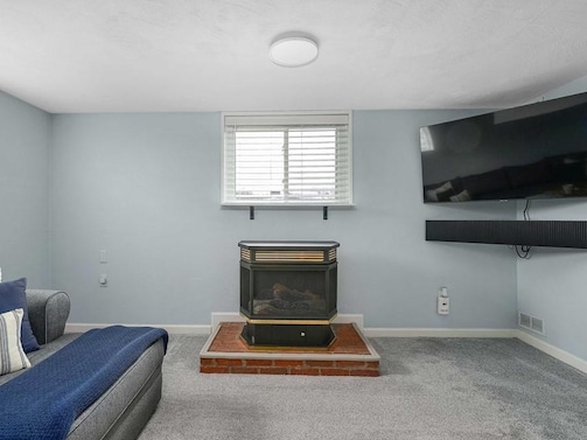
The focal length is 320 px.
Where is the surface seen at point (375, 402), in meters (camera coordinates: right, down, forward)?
(0.52, 1.18, 2.09)

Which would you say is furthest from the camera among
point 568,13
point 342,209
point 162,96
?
point 342,209

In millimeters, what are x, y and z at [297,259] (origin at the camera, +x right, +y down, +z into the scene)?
(18, 329, 2632)

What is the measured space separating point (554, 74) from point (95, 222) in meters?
4.27

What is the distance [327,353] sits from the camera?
2494mm

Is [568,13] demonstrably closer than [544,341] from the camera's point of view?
Yes

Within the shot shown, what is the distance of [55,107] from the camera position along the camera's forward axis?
2.98 metres

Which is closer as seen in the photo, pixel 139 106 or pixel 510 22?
pixel 510 22

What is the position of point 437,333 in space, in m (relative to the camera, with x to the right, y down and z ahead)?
(1.43, 1.14, 3.31)

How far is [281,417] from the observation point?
1.88m

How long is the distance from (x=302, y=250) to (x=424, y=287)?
1.49 meters

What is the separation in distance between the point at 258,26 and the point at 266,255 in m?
1.62

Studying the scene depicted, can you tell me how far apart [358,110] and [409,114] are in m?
0.51

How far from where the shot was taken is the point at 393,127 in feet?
11.0

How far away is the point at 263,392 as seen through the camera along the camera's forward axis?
2148mm

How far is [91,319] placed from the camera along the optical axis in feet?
10.3

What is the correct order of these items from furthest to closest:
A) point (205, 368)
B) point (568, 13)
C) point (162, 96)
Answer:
point (162, 96), point (205, 368), point (568, 13)

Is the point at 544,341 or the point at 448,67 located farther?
the point at 544,341

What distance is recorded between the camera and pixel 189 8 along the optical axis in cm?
166

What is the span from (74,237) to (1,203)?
716mm

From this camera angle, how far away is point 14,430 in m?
0.93

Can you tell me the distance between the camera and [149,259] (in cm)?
319

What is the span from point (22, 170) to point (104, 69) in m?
1.40
